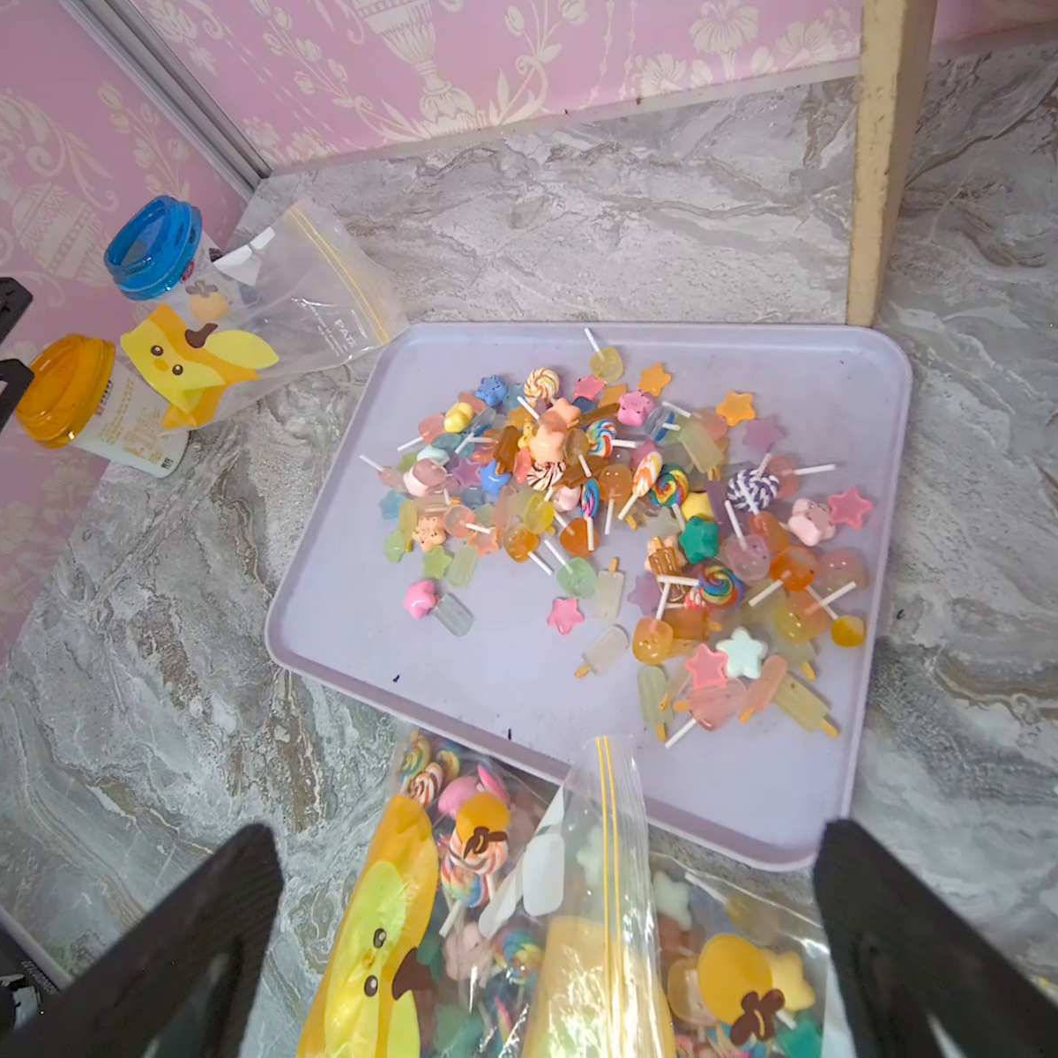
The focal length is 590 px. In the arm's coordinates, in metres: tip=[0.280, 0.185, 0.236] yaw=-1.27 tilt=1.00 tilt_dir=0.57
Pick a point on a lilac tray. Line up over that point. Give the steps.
Lilac tray: pixel (746, 787)
Going straight down, the gripper lands at: (720, 856)
Offset right in the picture ~ 0.015 m
Offset up in the picture ~ 0.028 m
Picture right, in the arm's axes = (cos(yaw), sin(yaw)) = (cos(-1.27), sin(-1.27)) = (0.296, -0.955)
Picture up, in the arm's axes = (-sin(yaw), cos(yaw)) = (0.955, 0.296)
Move = offset right * picture right + offset up * picture up = 0.015 * (0.296, -0.955) + 0.028 * (0.955, 0.296) = (0.031, -0.006) m
Goal = tip + move = (0.280, 0.185) + (0.031, -0.006) = (0.311, 0.179) m
Length of the move = sqrt(0.031**2 + (-0.006)**2) = 0.032 m
Lined up before moving (within 0.02 m)? 0.032 >= 0.02, so no
